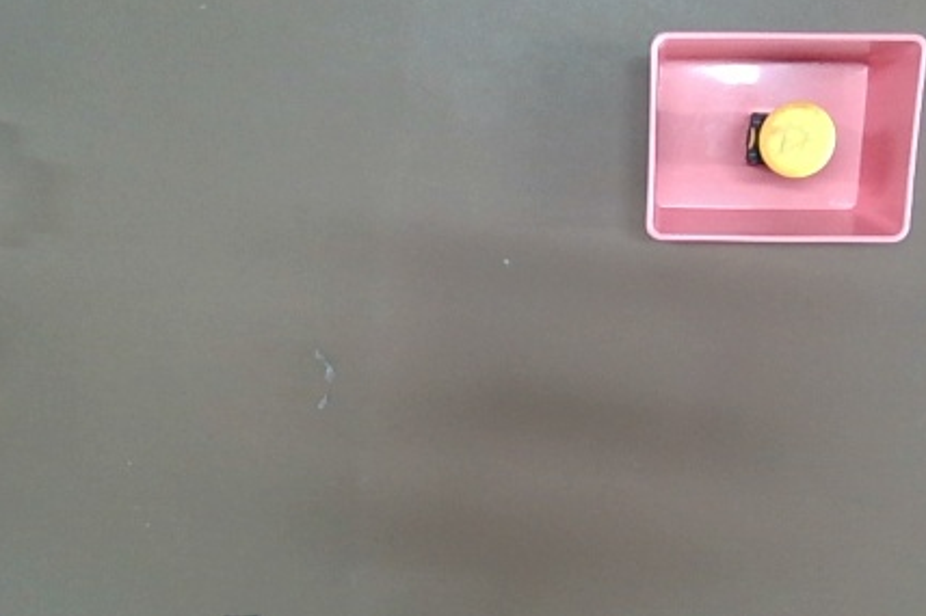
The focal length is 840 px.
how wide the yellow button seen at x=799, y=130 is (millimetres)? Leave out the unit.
38
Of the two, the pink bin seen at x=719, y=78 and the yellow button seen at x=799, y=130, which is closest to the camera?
yellow button
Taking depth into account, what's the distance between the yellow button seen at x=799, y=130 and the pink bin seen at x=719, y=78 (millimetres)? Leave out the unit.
94
